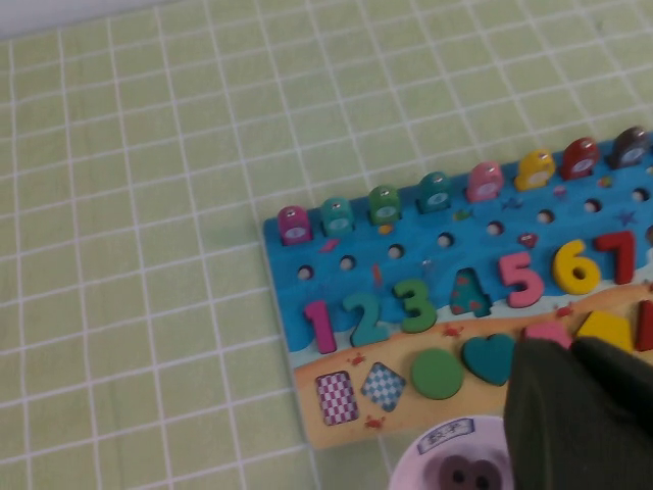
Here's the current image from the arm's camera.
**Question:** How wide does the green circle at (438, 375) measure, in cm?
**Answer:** 3.7 cm.

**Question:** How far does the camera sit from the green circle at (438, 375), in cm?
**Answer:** 43.7 cm.

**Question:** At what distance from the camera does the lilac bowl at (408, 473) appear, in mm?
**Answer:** 389 mm.

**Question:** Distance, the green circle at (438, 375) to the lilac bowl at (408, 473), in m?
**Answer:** 0.075 m.

